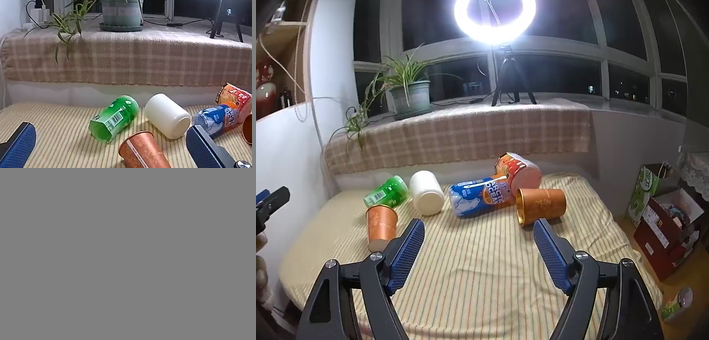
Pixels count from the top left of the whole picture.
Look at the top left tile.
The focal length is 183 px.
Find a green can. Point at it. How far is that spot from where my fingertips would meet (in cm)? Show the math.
Where the fingertips would meet: pixel (108, 122), depth ≈ 13.1 cm
Green can: pixel (113, 121), depth ≈ 36.4 cm
Ahead = object depth - fingertip depth = 36.4 - 13.1 = 23.3 cm
Right of the fingertips ≈ 0.9 cm
Down from the fingertips ≈ 6.1 cm
Distance = √(ahead² + right² + down²) = √(23.3² + 0.9² + 6.1²) = 24.1 cm
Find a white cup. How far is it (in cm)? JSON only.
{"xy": [166, 120], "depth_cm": 36.2}
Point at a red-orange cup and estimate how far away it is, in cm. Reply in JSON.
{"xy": [235, 98], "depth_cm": 38.6}
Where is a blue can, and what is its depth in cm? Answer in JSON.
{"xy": [215, 120], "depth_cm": 34.1}
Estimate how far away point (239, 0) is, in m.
1.06
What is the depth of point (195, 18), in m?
1.14
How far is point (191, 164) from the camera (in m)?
0.30
